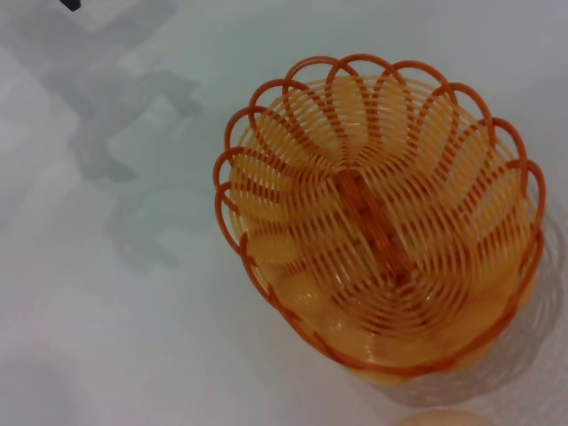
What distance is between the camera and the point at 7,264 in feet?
1.17

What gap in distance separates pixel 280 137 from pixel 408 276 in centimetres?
11.0

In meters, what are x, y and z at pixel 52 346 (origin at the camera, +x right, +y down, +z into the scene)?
(-0.135, 0.075, 0.309)

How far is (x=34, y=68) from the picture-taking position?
49.3 cm

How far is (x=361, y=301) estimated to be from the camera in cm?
25.7

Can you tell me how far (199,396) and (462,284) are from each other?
14.0 centimetres

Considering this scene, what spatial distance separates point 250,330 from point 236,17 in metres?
0.30

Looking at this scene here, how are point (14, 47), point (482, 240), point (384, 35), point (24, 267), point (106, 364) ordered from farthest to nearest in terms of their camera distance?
point (14, 47) > point (384, 35) > point (24, 267) > point (106, 364) > point (482, 240)

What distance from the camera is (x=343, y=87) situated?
31.2 cm

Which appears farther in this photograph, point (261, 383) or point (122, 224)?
point (122, 224)

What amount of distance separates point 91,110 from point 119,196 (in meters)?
0.10

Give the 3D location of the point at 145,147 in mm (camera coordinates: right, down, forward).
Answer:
(-106, -49, 396)

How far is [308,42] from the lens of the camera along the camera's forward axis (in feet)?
1.41

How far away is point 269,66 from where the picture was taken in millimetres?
422

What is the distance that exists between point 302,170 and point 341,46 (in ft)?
0.52

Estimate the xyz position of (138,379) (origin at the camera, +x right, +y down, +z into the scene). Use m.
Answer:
(-0.080, 0.087, 0.285)

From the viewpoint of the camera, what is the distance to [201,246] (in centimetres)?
33.0

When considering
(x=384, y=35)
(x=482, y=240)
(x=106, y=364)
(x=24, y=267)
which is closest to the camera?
(x=482, y=240)

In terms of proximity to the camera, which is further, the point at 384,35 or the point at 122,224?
the point at 384,35

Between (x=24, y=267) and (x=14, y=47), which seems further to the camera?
(x=14, y=47)

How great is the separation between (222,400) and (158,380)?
1.51 inches

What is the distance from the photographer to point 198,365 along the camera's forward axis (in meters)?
0.28

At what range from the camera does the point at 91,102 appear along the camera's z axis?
17.45 inches
